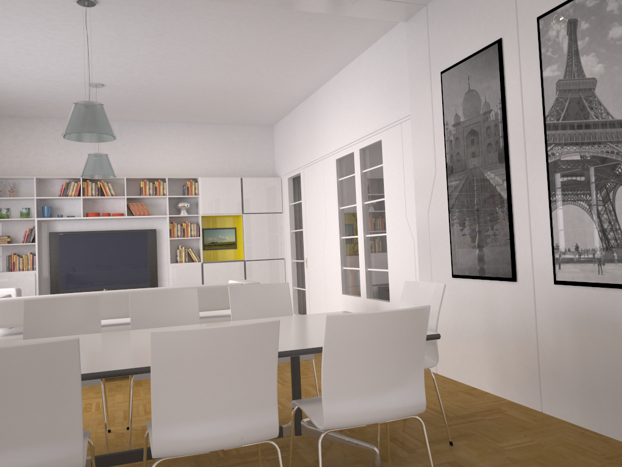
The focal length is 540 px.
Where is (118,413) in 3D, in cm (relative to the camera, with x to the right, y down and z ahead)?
(-146, 145, 409)

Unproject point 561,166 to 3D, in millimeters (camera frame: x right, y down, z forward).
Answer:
(1595, -355, 3428)

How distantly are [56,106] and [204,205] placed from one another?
2.73 metres

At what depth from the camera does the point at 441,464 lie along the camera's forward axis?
2.88 metres

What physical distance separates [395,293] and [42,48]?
15.5 ft

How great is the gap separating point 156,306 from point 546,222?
274 centimetres

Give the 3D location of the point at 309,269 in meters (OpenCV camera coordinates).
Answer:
(-0.02, 0.74, 8.51)

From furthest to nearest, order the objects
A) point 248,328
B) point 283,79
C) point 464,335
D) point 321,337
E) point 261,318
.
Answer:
point 283,79
point 464,335
point 261,318
point 321,337
point 248,328

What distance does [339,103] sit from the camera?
722cm

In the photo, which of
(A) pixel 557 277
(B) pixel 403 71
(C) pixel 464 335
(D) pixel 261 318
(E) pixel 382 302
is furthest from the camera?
(E) pixel 382 302

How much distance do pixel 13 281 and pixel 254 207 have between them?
156 inches

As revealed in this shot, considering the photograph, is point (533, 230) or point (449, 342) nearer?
point (533, 230)

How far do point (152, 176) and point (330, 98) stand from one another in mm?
3680

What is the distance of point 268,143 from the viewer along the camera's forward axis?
10.1 meters

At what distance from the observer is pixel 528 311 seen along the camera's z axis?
12.4ft

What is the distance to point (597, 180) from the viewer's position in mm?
3175

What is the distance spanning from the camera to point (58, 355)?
178cm

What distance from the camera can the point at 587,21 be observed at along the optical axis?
321 cm

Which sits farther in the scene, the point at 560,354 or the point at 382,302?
the point at 382,302

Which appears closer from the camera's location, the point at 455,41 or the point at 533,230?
the point at 533,230

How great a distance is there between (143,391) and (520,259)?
3301 millimetres

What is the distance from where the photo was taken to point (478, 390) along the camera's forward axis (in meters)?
4.26

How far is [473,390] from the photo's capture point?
14.1 feet
